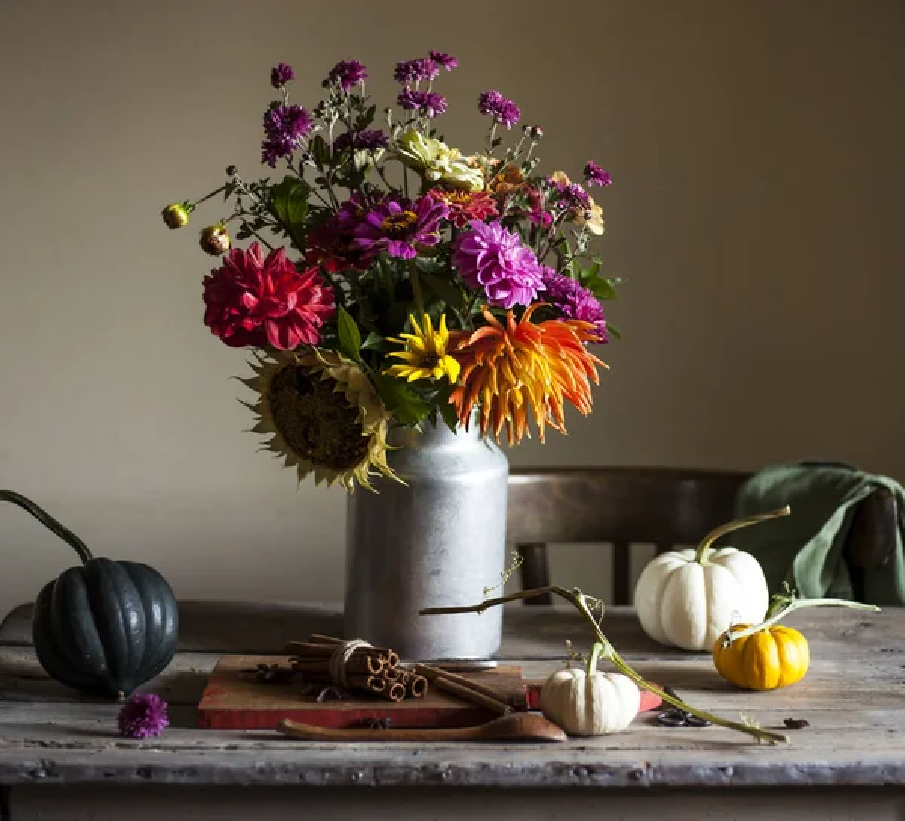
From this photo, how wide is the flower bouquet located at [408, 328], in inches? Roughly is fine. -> About 13 in across.
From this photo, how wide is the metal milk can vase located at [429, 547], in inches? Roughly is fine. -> About 5 in across.
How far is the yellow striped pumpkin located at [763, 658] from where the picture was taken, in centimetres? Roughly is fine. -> 159 cm, roughly.
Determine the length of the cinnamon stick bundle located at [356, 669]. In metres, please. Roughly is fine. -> Looks like 0.12 m.
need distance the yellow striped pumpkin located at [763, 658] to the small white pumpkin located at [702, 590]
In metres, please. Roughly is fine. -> I get 0.12 m.
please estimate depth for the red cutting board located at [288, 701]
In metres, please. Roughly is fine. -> 1.52 m from the camera.
